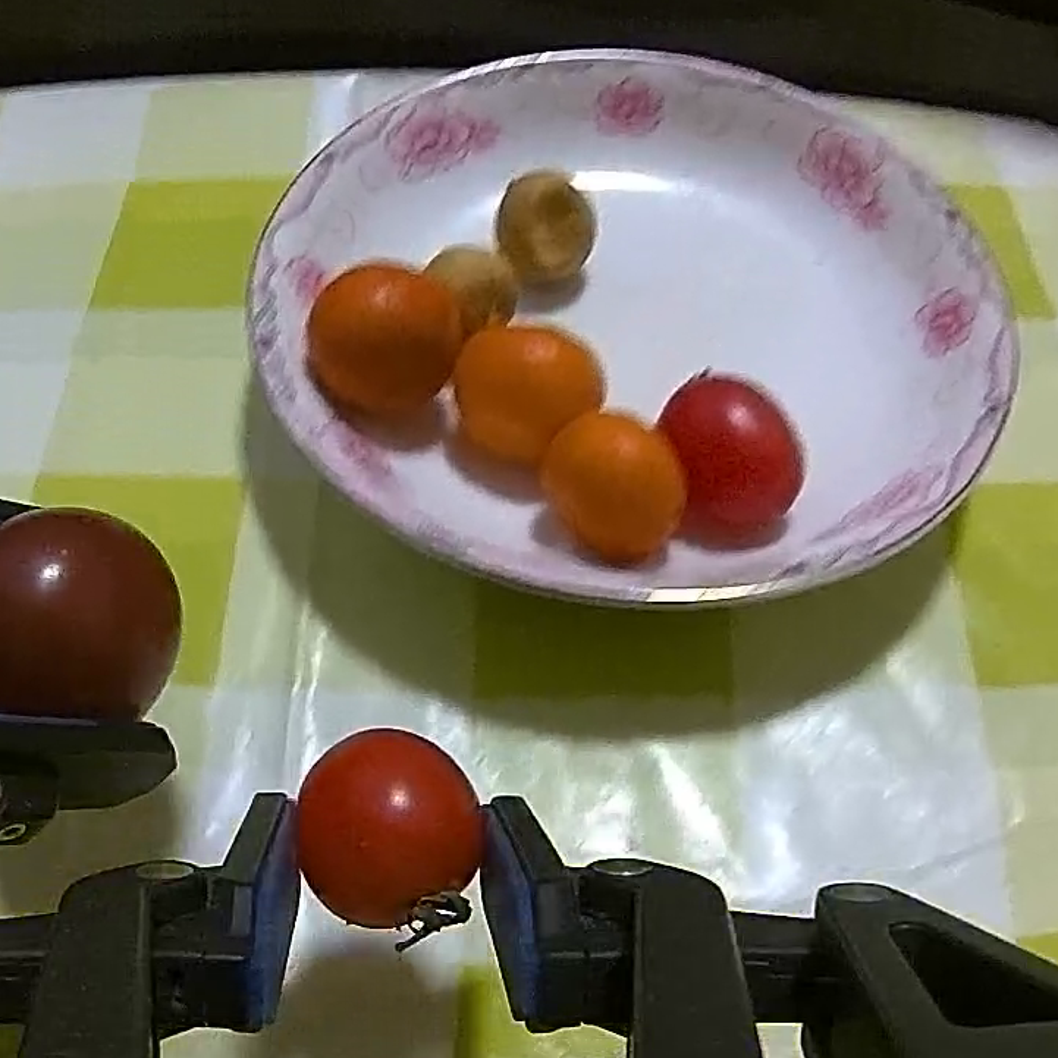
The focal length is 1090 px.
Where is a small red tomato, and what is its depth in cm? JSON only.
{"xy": [389, 825], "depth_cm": 13.8}
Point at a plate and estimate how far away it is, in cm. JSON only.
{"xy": [772, 242], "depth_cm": 27.8}
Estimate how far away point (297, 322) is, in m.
0.252
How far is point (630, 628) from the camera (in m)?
0.231
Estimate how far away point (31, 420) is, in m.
0.274
